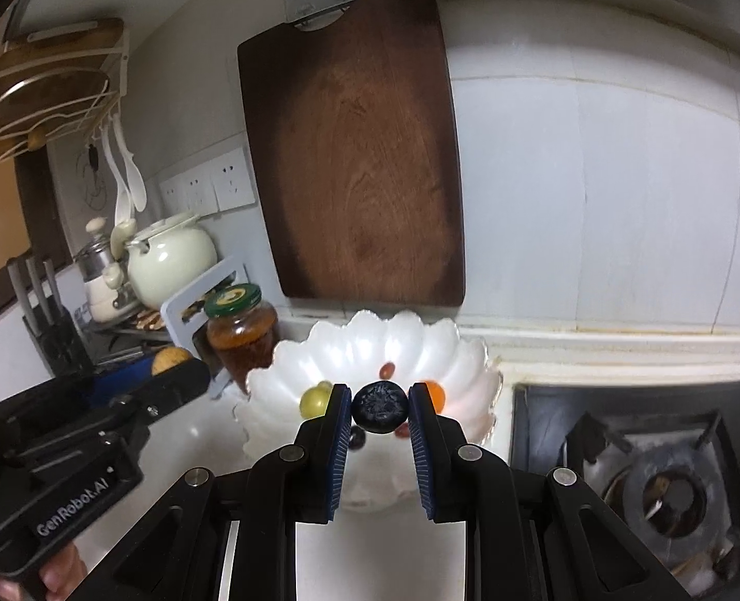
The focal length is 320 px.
**What's the depth of point (628, 301) in this frame? (in mm) Leave out the unit.**
310

**Estimate the distance that separates point (221, 109) and point (608, 86). (in mm) Leave out the unit.**
510

**I need to know: is point (580, 327) nearer the camera than point (608, 86) is? Write 1 for yes and 0 for no.**
0

**What's the z-distance of point (221, 109) from the camera? (in mm) Leave out the unit.**
382

**What distance is point (312, 417) from the camera at? (in mm) Leave out the unit.**
331

